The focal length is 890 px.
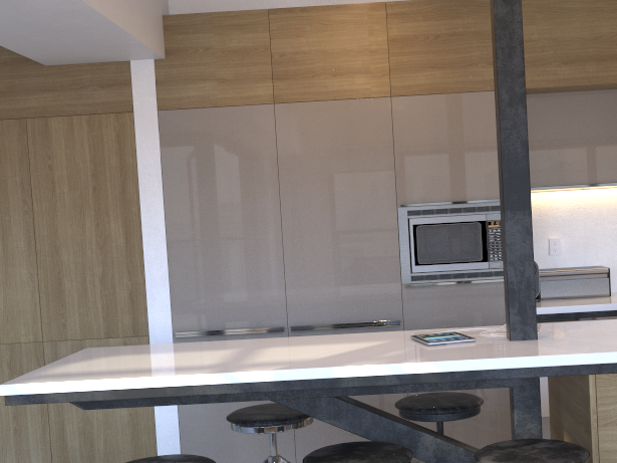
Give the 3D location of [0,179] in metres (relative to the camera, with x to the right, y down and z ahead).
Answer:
(-1.58, -0.27, 4.76)

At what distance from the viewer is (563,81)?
14.7ft

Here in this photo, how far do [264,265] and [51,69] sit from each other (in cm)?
148

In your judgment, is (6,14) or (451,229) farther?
(451,229)

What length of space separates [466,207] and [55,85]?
86.7 inches

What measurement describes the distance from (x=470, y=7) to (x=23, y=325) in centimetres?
283

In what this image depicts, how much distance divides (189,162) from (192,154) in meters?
0.04

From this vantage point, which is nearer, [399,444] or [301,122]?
[399,444]

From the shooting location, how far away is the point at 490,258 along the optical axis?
4.53m

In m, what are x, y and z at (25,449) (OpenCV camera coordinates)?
(-1.48, 1.14, 4.77)

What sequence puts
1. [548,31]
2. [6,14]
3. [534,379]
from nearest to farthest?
1. [534,379]
2. [6,14]
3. [548,31]

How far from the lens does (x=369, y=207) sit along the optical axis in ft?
15.0

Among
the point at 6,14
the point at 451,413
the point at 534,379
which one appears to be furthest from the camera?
the point at 6,14

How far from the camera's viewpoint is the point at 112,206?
470 centimetres

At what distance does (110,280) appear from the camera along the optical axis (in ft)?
15.5

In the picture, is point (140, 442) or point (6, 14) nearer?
point (6, 14)

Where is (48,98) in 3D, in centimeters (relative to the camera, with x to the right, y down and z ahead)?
(-133, -68, 473)

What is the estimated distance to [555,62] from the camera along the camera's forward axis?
448 cm

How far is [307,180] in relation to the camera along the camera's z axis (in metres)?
4.61

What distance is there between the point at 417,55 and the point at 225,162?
1128 mm

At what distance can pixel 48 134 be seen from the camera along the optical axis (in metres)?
4.73

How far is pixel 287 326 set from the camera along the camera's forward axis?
4.63m

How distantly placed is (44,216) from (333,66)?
1682 millimetres
